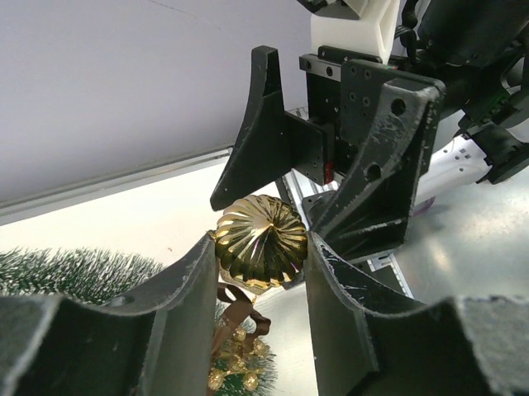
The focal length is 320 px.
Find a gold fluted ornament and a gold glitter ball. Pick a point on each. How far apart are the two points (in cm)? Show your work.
Gold fluted ornament: pixel (259, 234), depth ≈ 13.0 cm
Gold glitter ball: pixel (250, 379), depth ≈ 27.2 cm
Offset in the image plane ≈ 13.9 cm
Depth offset = 27.2 - 13.0 = 14.2 cm
Straight-line distance = √(offset in the image plane² + depth offset²) = √(13.9² + 14.2²) = 19.9 cm
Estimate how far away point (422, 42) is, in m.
0.204
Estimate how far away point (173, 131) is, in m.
0.654
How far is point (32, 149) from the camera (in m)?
0.594
